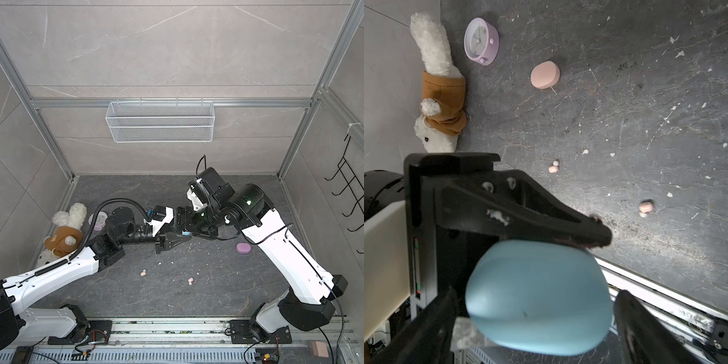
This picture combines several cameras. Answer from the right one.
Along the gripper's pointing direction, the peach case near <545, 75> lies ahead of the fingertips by 39.0 cm.
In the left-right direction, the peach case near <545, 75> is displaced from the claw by 2.1 cm right.
